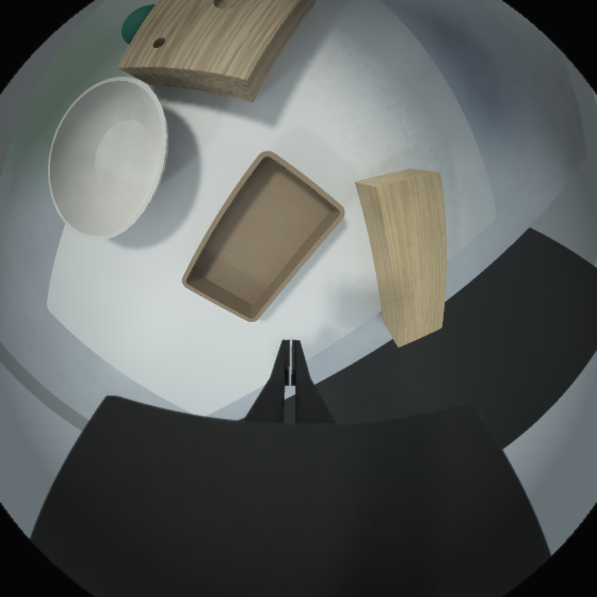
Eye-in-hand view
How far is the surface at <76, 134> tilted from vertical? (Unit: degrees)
32 deg
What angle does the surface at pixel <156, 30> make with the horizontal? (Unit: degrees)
0 deg
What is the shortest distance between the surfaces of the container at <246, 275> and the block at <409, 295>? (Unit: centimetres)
2.1 cm
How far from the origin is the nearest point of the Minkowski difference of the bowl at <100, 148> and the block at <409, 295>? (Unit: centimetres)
13.1 cm
